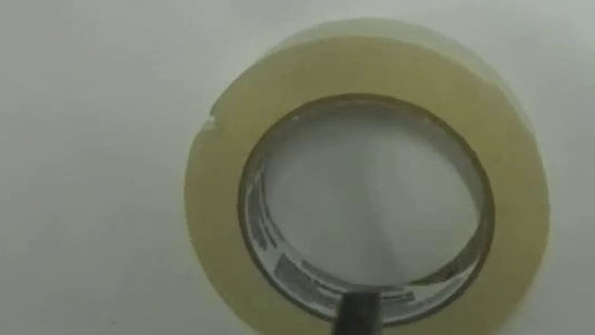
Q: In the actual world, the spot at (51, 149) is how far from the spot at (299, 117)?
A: 3.4in
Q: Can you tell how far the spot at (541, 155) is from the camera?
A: 10.3in
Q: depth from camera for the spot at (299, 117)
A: 10.8in
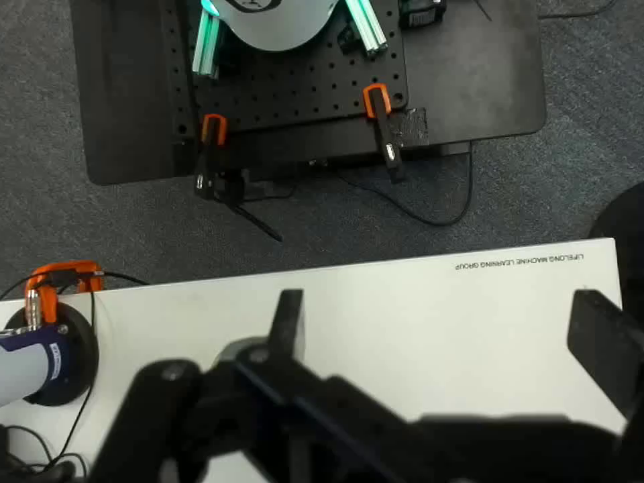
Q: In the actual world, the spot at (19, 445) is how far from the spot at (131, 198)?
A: 36.3in
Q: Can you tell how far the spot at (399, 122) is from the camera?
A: 23.7in
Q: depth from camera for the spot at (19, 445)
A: 31.4in
